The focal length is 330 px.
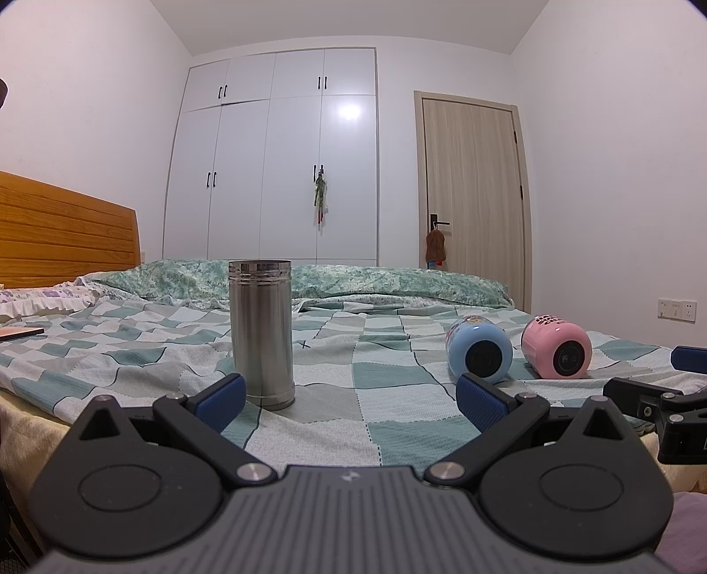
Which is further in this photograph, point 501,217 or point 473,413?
point 501,217

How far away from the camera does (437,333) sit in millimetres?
756

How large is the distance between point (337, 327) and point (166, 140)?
249.8 cm

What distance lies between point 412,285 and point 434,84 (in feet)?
6.853

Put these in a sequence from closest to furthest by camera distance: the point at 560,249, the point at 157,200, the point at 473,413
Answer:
the point at 473,413 < the point at 560,249 < the point at 157,200

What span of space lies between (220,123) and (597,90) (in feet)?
9.094

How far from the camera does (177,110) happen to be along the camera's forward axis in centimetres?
230.4

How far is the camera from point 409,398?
332 mm

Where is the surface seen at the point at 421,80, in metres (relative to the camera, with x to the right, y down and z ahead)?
(0.565, -1.768, 2.293)

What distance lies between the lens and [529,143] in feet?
7.419

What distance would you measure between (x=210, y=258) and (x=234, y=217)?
0.368m

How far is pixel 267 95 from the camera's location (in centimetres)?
230.9

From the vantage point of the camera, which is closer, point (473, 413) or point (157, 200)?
point (473, 413)

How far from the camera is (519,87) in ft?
7.311

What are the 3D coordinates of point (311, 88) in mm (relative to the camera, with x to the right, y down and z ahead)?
(-345, -1672, 2303)

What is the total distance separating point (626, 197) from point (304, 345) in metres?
1.789

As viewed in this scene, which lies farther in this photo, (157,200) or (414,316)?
(157,200)

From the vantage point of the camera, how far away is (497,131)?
7.563ft

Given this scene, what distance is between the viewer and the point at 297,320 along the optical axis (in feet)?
2.922

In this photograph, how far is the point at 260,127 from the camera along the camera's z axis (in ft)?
7.632

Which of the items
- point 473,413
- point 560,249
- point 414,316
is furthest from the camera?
point 560,249

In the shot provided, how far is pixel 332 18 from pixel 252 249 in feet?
6.808

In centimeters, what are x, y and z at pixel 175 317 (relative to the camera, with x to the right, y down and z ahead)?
(-53.6, 7.3, 89.0)
